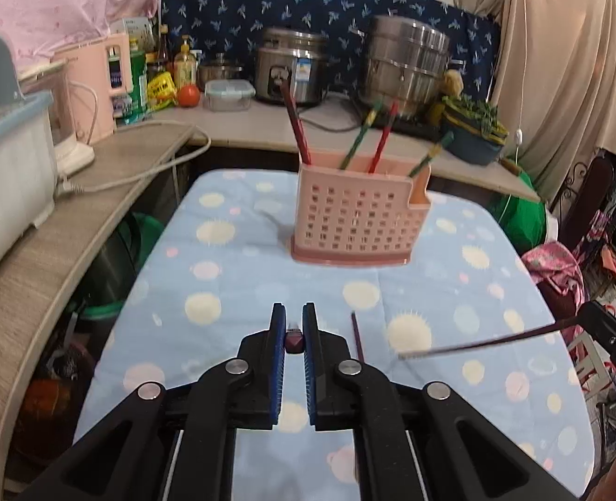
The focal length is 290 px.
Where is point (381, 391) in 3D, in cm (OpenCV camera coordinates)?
(1.9, 3.6, 6.6)

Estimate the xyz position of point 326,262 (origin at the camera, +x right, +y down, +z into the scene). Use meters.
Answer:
(0.027, 0.017, 0.409)

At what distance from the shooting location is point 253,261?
0.397 metres

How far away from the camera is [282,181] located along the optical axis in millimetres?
570

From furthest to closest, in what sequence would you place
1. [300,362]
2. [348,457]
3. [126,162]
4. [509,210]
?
1. [509,210]
2. [126,162]
3. [300,362]
4. [348,457]

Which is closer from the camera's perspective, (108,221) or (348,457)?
(348,457)

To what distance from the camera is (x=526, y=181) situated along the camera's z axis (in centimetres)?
87.1

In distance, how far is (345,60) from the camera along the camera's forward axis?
979 mm

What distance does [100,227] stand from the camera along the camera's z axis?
1.000 feet

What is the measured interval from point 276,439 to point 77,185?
0.483 m

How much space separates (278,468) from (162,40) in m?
1.208

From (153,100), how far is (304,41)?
0.518 metres

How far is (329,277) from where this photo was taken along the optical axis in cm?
39.1

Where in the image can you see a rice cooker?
[288,69]

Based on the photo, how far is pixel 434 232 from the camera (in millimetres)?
501

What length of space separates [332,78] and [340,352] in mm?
1223

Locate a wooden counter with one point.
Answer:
[37, 270]

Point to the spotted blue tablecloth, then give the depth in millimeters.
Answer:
[247, 270], 384 millimeters

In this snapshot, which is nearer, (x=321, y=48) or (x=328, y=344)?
(x=328, y=344)

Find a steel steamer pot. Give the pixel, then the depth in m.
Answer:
[409, 60], 0.651 m

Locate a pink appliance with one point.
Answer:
(93, 88)

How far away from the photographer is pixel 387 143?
0.731 meters

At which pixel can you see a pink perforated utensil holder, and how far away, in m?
[358, 223], 0.366 m
